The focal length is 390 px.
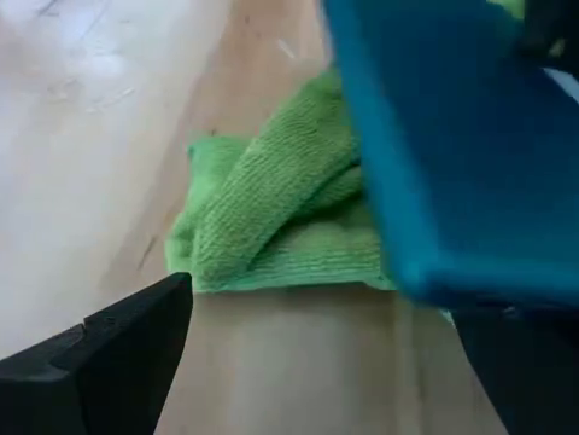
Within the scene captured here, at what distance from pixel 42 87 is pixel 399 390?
0.240m

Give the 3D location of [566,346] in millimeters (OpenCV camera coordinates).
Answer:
(49, 23, 68)

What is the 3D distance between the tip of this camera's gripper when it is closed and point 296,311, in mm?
26

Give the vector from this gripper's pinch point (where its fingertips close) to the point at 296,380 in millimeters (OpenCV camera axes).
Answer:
(-7, 29, 9)

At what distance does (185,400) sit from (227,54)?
18.6 centimetres

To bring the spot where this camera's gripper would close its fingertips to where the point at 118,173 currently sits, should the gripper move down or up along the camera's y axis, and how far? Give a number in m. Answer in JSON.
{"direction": "up", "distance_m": 0.040}

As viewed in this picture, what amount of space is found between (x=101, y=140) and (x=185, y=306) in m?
0.128

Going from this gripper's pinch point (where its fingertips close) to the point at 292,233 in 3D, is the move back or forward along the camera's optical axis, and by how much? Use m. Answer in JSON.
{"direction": "forward", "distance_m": 0.023}

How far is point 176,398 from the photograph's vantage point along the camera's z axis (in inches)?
4.63

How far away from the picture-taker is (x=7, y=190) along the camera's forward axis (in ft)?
0.574

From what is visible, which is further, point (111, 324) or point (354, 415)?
point (354, 415)

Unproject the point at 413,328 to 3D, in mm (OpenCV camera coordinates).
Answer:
(40, 36, 126)

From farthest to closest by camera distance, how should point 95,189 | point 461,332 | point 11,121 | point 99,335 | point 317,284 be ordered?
point 11,121 > point 95,189 > point 317,284 > point 461,332 > point 99,335

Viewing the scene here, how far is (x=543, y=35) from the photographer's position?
0.487ft

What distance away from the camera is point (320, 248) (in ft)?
0.418

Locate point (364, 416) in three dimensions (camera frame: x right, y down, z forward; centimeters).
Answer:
(2.2, 5.7, 11.1)

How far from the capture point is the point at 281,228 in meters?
0.134

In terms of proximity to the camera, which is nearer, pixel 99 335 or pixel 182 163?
pixel 99 335

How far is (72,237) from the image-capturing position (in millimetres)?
156

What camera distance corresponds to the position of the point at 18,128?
20.1 centimetres

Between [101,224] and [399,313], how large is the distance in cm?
12.1

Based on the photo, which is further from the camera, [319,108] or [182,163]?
[182,163]

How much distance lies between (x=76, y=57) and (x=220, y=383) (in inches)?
8.68

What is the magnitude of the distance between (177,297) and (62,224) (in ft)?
0.318

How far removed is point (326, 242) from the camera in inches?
5.04

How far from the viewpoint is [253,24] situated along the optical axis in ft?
0.806

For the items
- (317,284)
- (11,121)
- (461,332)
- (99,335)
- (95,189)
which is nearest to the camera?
(99,335)
